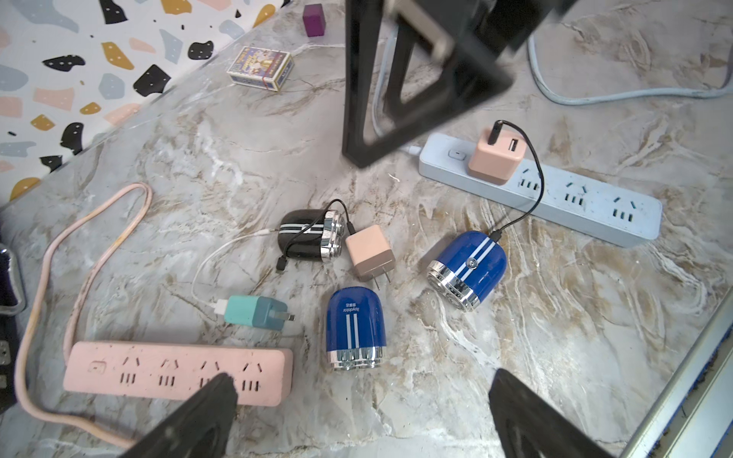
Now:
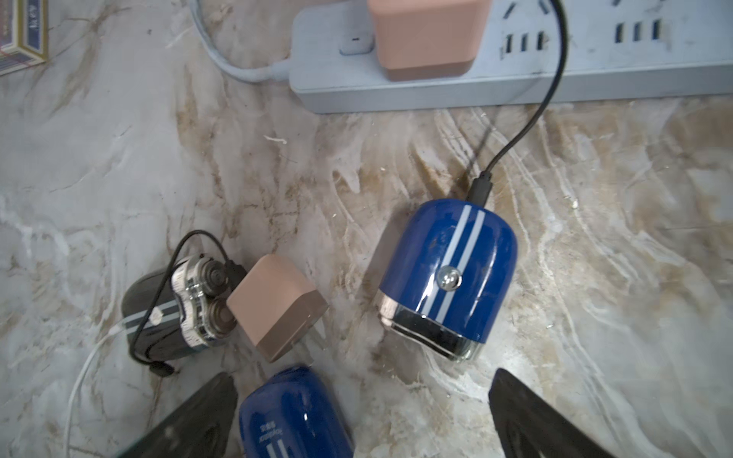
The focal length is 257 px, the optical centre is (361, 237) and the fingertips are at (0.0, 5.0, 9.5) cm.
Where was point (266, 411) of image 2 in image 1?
[352, 297]
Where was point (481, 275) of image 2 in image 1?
[488, 267]
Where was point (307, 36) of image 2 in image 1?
[435, 142]
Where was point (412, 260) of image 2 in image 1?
[456, 249]
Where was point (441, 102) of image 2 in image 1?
[486, 194]
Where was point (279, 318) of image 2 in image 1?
[374, 255]
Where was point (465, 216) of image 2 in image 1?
[486, 241]
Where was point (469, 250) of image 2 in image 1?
[484, 255]
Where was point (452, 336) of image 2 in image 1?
[467, 288]
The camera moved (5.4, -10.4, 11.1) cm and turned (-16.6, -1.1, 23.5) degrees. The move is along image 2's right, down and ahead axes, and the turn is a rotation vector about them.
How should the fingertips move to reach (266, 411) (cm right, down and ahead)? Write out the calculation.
In image 1: (352, 297)
Lens distortion: small
Without the rotation = (352, 297) rotated by (16.6, 1.1, -23.5) degrees = (366, 221)
Disparity in y = 221 - 411 = -190 px
Pixels from centre = 221 - 237 = -16 px
Depth = (focal length · move down - pixels from centre · move ahead) / disparity = (257 · (-10.4) - (-16) · 11.1) / (-190) = (-2672.8 - (-177.6)) / (-190) = -2495.2 / (-190) = 13.1 cm
Right of the camera ≈ -4.9 cm
Down from the camera ≈ 8.3 cm
Offset = (right, down, depth) - fingertips = (-4.9, 8.3, 13.1) - (0.0, 5.0, 9.5) = (-4.9, 3.3, 3.6) cm
Between the fingers? no
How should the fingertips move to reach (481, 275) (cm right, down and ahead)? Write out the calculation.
In image 1: (488, 267)
Lens distortion: small
Without the rotation = (488, 267) rotated by (16.6, 1.1, -23.5) degrees = (485, 137)
Disparity in y = 137 - 275 = -138 px
Pixels from centre = 137 - 237 = -100 px
Depth = (focal length · move down - pixels from centre · move ahead) / disparity = (257 · (-10.4) - (-100) · 11.1) / (-138) = (-2672.8 - (-1110)) / (-138) = -1562.8 / (-138) = 11.3 cm
Right of the camera ≈ 5.3 cm
Down from the camera ≈ 1.5 cm
Offset = (right, down, depth) - fingertips = (5.3, 1.5, 11.3) - (0.0, 5.0, 9.5) = (5.3, -3.5, 1.8) cm
Between the fingers? no
